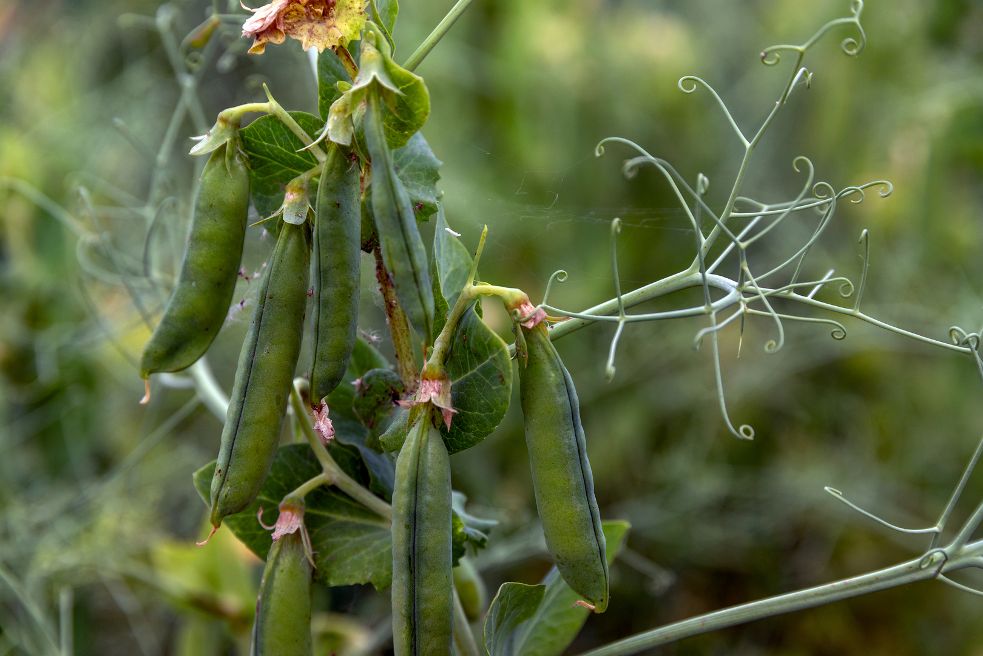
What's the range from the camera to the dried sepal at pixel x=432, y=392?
21.5 centimeters.
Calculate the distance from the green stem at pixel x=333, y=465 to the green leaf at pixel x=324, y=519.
1.9 centimeters.
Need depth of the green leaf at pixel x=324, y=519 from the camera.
25.6 centimeters.
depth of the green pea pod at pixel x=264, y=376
21.8 centimeters.
